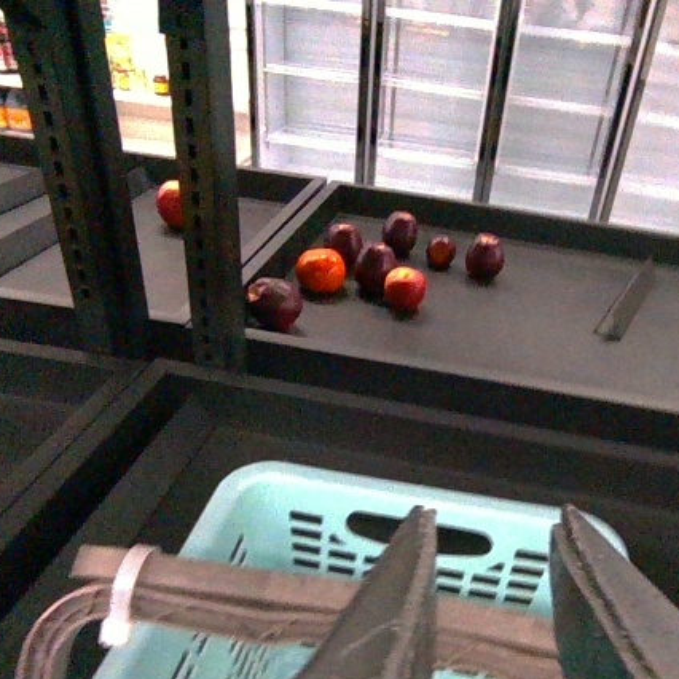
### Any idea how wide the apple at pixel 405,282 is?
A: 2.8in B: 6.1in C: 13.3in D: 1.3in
A: 2.8in

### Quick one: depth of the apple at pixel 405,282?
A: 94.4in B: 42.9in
B: 42.9in

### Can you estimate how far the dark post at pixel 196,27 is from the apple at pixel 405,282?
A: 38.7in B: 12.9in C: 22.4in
C: 22.4in

